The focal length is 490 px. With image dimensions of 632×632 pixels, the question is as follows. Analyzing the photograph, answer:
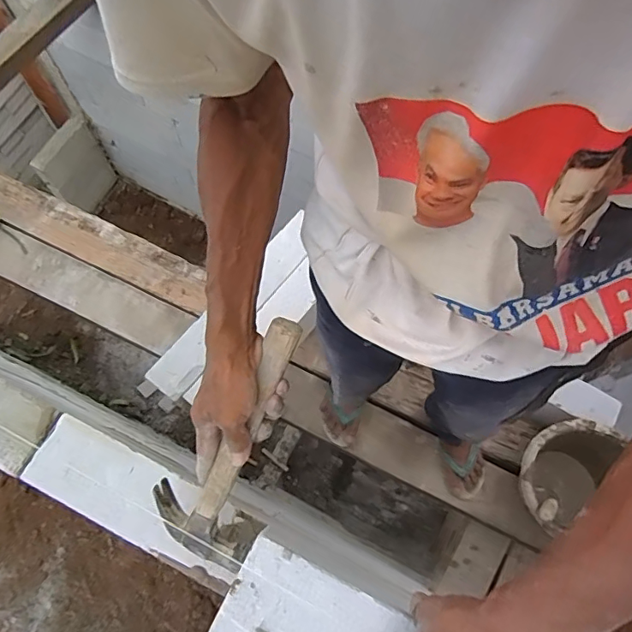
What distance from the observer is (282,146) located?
47.3 centimetres

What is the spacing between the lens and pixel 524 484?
1133 mm

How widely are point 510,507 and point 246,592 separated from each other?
1.02 meters

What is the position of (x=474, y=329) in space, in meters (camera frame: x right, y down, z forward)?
(0.128, 0.011, 0.399)

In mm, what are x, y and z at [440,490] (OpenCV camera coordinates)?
(324, 453, 1282)

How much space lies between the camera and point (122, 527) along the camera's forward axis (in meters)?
0.64

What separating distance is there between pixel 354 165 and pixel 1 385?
64.7cm

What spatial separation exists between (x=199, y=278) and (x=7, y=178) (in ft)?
2.50

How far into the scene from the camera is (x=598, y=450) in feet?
4.09

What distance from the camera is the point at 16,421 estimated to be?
691 millimetres

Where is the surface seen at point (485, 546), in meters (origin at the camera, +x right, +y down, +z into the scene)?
(0.449, 0.610, 1.303)

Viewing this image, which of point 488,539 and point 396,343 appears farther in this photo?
point 488,539

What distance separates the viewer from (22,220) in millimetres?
1547

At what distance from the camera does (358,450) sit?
1324 mm

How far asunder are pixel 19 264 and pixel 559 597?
5.396ft

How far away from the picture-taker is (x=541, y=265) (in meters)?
0.30

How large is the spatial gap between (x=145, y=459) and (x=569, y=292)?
578 millimetres

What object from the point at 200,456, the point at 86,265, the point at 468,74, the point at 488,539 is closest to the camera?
the point at 468,74

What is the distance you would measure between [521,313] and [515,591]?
0.620ft

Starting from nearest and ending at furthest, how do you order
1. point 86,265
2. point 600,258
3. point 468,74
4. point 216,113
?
point 468,74, point 600,258, point 216,113, point 86,265

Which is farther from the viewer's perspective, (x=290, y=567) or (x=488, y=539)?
(x=488, y=539)

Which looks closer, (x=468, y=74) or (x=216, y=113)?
(x=468, y=74)

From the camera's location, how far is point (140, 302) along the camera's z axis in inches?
57.91
